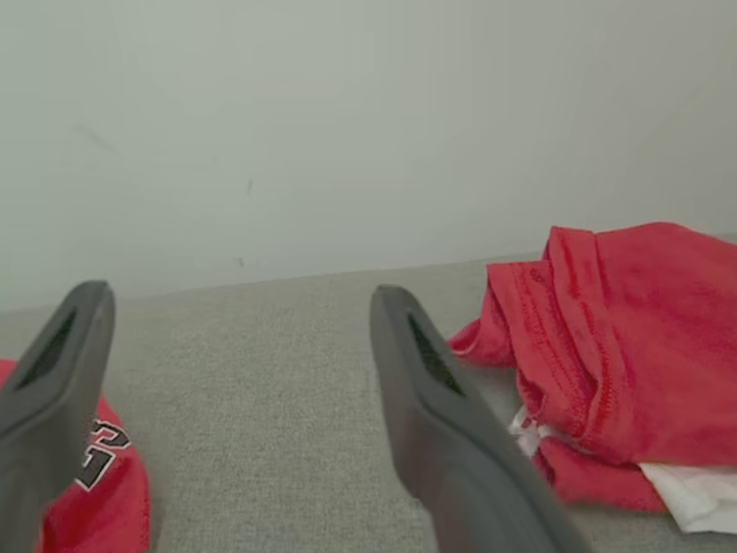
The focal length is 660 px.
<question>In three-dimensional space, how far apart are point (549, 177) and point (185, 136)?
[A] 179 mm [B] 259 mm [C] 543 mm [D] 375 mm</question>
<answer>D</answer>
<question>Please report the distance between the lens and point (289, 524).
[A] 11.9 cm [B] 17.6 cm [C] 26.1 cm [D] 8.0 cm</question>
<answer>C</answer>
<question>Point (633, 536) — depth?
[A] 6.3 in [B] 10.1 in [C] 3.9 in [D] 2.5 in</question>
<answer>B</answer>
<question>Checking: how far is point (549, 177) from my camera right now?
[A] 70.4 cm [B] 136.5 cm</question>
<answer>A</answer>
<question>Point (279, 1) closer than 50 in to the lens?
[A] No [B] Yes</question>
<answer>B</answer>
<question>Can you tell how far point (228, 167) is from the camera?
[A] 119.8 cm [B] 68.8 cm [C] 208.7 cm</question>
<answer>B</answer>
